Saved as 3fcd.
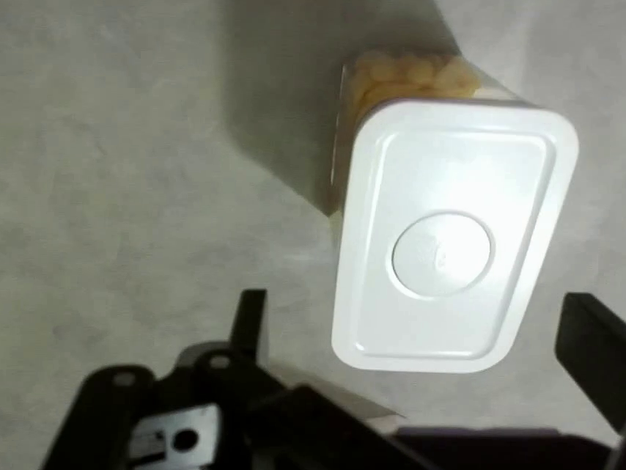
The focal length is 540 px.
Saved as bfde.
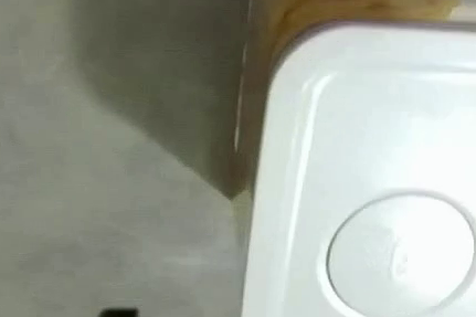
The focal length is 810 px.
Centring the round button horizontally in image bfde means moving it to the left.
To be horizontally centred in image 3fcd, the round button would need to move left.
